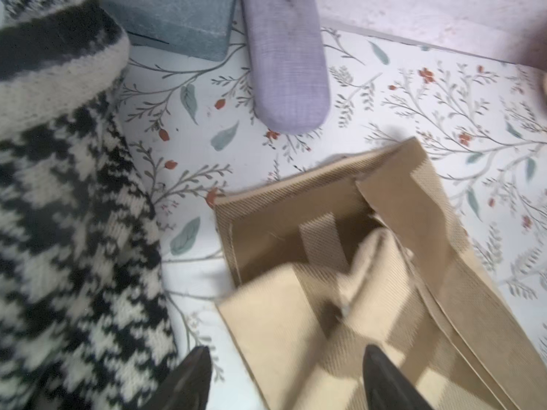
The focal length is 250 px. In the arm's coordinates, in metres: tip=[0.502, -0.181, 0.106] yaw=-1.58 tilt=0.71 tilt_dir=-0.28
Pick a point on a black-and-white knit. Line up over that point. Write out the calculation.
Black-and-white knit: at (51, 229)
Where the gripper would land: (266, 319)
Gap right in the image ≈ -0.101 m
Gap up in the image ≈ 0.048 m
Image right, in the arm's axes = (cos(yaw), sin(yaw)) = (cos(-1.58), sin(-1.58)) = (-0.009, -1.000)
Image up, in the arm's axes = (-sin(yaw), cos(yaw)) = (1.000, -0.009)
Move = gap right × image right + gap up × image up = -0.101 × (-0.009, -1.000) + 0.048 × (1.000, -0.009) = (0.049, 0.101) m
New position = tip + move = (0.502, -0.181) + (0.049, 0.101) = (0.551, -0.080) m
Distance to move = √(0.049² + 0.101²) = 0.112 m
Lined up before moving (within 0.02 m)? 0.112 ≥ 0.02, so no
